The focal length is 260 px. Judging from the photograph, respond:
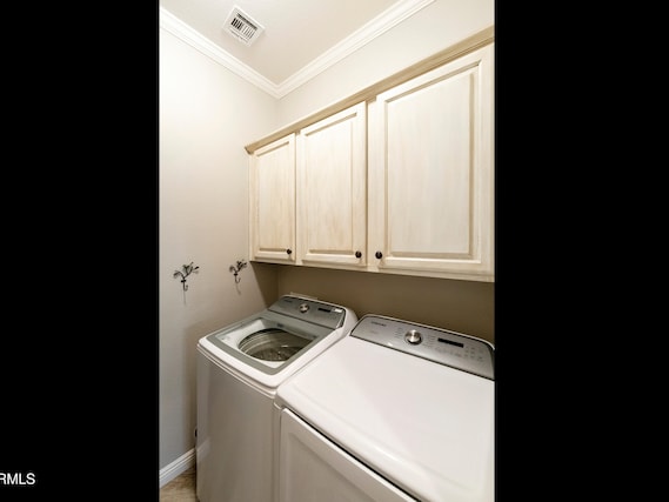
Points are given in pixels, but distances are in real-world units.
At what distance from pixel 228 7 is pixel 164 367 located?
179 centimetres

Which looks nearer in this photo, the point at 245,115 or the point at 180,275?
the point at 180,275

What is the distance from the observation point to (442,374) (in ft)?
2.97

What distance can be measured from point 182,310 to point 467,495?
1357 millimetres

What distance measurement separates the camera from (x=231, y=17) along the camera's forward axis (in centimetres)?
129

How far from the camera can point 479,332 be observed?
1.11 metres

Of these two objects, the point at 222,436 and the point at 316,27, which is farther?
the point at 316,27

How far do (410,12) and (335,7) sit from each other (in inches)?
14.2

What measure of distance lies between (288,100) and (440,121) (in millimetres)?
1257

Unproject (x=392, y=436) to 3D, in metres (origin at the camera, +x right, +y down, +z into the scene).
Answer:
(0.14, 0.45, 0.65)

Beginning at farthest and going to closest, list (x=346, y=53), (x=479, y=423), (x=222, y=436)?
(x=346, y=53) > (x=222, y=436) > (x=479, y=423)

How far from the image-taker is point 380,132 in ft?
3.49

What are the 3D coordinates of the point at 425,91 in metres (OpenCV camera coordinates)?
(0.32, -0.58, 0.96)

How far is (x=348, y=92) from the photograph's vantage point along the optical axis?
154 centimetres

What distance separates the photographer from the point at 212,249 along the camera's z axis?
1.47 m

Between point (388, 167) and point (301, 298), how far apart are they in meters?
0.93

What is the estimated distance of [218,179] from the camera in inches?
58.5

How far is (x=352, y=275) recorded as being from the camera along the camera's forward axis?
1529 millimetres

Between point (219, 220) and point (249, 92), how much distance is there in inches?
34.1

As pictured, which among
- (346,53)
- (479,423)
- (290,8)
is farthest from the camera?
(346,53)

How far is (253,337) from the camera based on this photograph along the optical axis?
1351 mm

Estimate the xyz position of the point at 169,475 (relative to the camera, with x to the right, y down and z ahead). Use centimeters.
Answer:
(-84, 115, 131)

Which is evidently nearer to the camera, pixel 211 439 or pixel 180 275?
pixel 211 439
